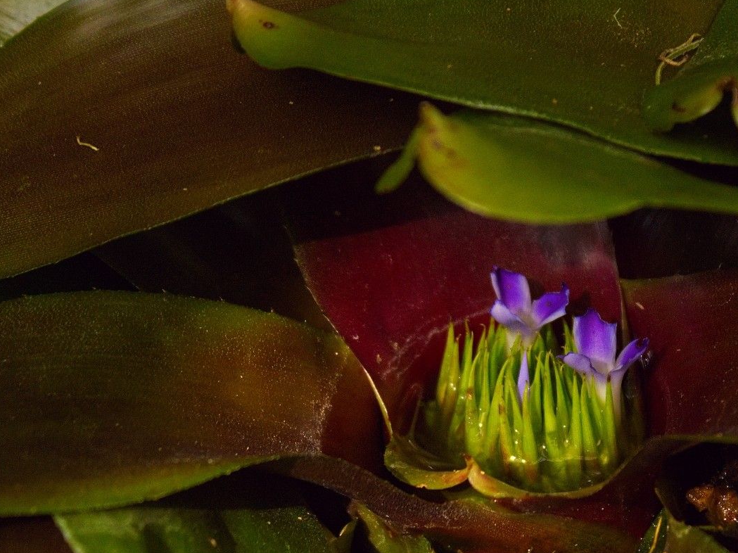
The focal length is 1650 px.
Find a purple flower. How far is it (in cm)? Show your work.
Pixel: (601, 352)
Edge pixels: (578, 316), (619, 396)
Apparent size = √((619 − 578)² + (396 − 316)²) = 90 px
Physical size ≈ 1.6 cm
Distance = focal length × physical size ÷ apparent size = 1650 × 1.6 ÷ 90 = 29.3 cm
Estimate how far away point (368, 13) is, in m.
0.289
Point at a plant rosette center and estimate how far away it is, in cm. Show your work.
Pixel: (526, 400)
Edge pixels: (394, 473), (641, 338)
Apparent size = √((641 − 394)² + (473 − 338)²) = 281 px
Physical size ≈ 5.1 cm
Distance = focal length × physical size ÷ apparent size = 1650 × 5.1 ÷ 281 = 29.9 cm
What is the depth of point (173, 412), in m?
0.281
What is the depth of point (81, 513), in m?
0.267
